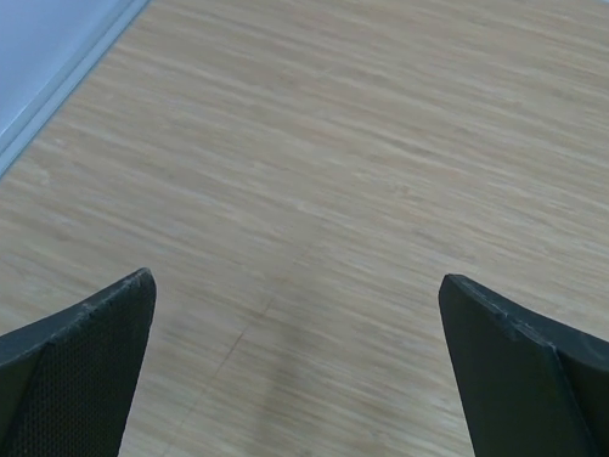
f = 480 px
the depth at the spot at (327, 456)? Use centimetres.

23 cm

the depth at the spot at (95, 191)? Use centimetres.

30 cm

the depth at the spot at (180, 5)? Use centimetres.

38 cm

the depth at the spot at (451, 73)? Use centimetres.

35 cm

the depth at the spot at (189, 63)? Use centimetres.

35 cm

the depth at the spot at (605, 246)? Use centimetres.

28 cm

what is distance of the spot at (475, 7) to the camera
Use centimetres.

38 cm

